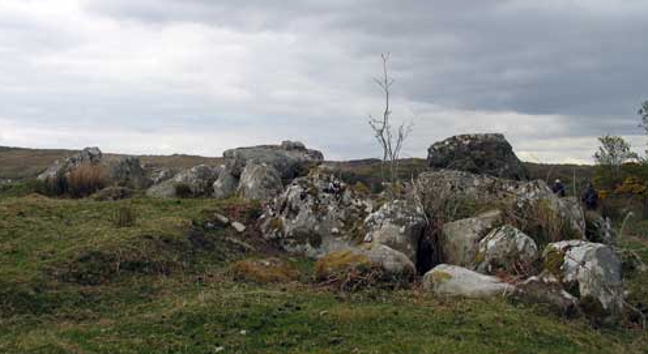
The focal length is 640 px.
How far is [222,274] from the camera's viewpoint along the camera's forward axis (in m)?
13.0

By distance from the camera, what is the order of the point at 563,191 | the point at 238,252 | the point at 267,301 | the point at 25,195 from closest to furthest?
the point at 267,301 → the point at 238,252 → the point at 25,195 → the point at 563,191

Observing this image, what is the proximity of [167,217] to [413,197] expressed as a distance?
6407 mm

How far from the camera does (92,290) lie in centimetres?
1117

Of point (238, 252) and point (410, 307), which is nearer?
point (410, 307)

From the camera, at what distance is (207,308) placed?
10.0 metres

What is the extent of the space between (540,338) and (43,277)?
8.34 m

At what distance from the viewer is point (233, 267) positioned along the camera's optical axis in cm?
1329

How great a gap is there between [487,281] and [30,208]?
38.1 feet

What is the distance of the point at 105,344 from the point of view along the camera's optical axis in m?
8.66

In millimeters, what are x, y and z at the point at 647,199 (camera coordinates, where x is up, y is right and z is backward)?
(-1119, 16247, -31976)

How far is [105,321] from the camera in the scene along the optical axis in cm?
972

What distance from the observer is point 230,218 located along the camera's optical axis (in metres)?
17.4

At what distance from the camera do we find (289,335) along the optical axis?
9.24 meters

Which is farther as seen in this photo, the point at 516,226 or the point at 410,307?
the point at 516,226

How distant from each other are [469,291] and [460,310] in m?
1.27

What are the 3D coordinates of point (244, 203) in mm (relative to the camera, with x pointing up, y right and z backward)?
(-782, -2359, -18994)

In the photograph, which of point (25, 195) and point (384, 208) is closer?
point (384, 208)

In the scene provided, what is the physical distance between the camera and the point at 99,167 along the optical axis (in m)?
25.1

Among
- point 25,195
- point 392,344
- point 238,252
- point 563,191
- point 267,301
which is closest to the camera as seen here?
point 392,344

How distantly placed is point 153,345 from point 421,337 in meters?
3.68

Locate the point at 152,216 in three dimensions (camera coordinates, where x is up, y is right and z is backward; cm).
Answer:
(-105, -461, -1705)

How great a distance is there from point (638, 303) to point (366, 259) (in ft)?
19.3
